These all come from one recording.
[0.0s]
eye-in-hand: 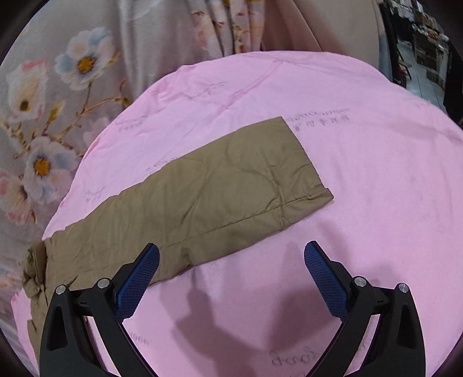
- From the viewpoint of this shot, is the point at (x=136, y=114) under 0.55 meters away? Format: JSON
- {"value": true}
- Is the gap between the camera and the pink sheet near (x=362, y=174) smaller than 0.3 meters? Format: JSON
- {"value": true}
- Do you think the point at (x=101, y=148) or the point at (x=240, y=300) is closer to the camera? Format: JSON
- {"value": "point at (x=240, y=300)"}
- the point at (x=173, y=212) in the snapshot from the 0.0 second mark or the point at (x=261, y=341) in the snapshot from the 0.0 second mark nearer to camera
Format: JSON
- {"value": "point at (x=261, y=341) in the snapshot from the 0.0 second mark"}
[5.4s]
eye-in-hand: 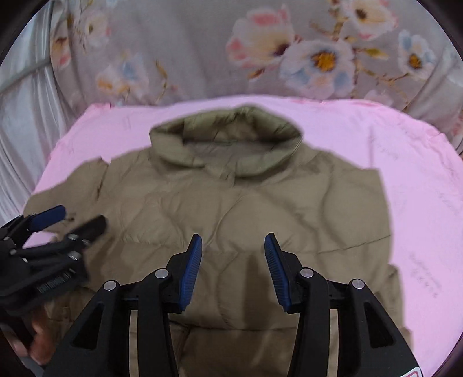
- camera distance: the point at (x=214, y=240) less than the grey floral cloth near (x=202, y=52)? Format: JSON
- {"value": true}
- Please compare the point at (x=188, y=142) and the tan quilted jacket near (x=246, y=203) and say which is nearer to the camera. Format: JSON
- {"value": "tan quilted jacket near (x=246, y=203)"}
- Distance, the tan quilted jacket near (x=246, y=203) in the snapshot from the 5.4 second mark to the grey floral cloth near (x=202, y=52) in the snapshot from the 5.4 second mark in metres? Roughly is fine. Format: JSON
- {"value_m": 0.44}
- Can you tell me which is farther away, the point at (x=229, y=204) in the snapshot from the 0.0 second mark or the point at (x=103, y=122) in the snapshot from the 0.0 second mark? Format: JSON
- {"value": "point at (x=103, y=122) in the snapshot from the 0.0 second mark"}
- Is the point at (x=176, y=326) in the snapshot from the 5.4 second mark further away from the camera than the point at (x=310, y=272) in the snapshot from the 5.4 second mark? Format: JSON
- {"value": true}
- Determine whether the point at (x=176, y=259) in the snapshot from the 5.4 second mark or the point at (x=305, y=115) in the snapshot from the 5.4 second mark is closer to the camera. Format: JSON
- {"value": "point at (x=176, y=259) in the snapshot from the 5.4 second mark"}
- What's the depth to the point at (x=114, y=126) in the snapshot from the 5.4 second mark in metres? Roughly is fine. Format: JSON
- {"value_m": 0.43}
